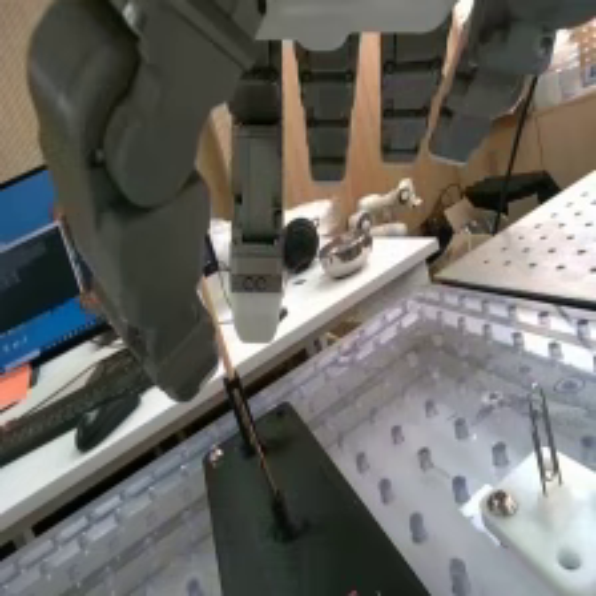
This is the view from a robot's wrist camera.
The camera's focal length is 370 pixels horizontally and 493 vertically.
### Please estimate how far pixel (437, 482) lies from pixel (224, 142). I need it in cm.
238.6 centimeters.

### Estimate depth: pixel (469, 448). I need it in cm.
18.0 centimeters.

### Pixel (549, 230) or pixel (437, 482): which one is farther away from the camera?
Pixel (549, 230).

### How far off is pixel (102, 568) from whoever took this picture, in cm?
21.9 centimeters.

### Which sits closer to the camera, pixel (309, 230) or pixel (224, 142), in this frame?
Pixel (309, 230).

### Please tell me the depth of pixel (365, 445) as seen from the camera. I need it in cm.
21.3 centimeters.

